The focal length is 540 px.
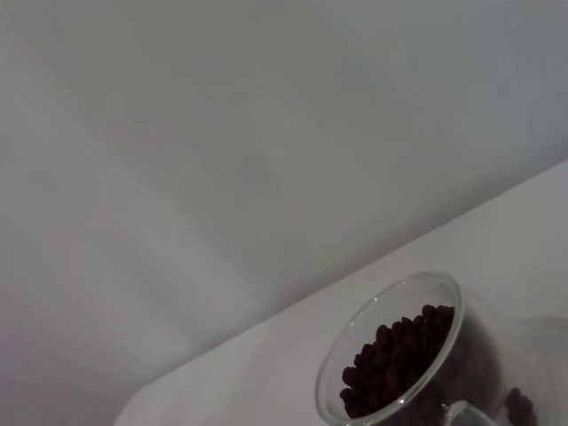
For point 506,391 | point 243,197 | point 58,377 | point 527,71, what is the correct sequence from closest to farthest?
point 506,391 < point 527,71 < point 243,197 < point 58,377

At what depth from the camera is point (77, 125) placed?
502 millimetres

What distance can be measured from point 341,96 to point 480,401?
0.260 m

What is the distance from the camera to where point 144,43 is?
16.95 inches

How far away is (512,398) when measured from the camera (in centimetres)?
24.7

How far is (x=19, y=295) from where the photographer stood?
70.2 centimetres

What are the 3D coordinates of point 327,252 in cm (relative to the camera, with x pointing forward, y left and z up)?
(52.0, -3.7, -3.7)

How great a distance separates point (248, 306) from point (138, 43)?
0.304 m

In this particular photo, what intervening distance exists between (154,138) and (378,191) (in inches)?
8.11

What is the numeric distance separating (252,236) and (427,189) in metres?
0.179

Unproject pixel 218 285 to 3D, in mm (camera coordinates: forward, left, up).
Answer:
(593, 79, -79)

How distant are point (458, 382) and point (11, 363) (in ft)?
2.665

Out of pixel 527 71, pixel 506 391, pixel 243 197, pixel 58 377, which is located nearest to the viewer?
pixel 506 391

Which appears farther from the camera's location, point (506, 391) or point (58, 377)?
point (58, 377)

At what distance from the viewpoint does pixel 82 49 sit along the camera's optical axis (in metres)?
0.450

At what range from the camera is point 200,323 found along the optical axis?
64.4 cm

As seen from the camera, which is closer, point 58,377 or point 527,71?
point 527,71

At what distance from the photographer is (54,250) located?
0.626m

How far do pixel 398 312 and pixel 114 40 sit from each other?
0.320 m

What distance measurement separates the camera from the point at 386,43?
380 millimetres

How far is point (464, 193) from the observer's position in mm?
440

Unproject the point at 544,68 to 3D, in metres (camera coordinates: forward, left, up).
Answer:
(0.365, -0.171, 0.098)

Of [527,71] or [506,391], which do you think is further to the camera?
[527,71]
